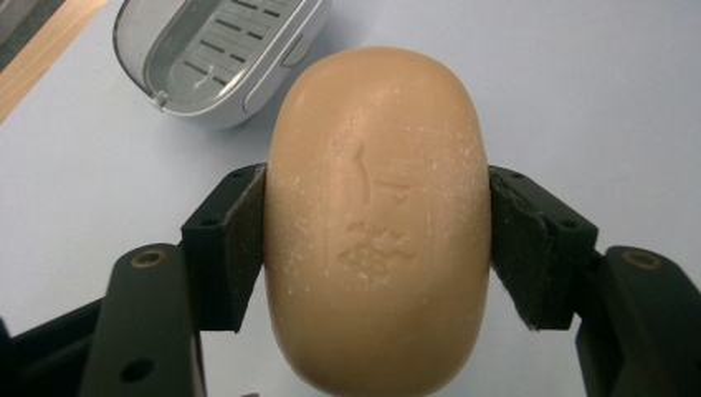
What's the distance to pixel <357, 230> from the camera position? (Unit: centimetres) Close to 8.2 centimetres.
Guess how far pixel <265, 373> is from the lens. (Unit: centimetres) 20.2 centimetres from the camera.
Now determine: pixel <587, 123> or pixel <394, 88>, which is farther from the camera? My answer is pixel <587, 123>.
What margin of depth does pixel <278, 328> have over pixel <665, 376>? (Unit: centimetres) Around 4.3 centimetres, I think.
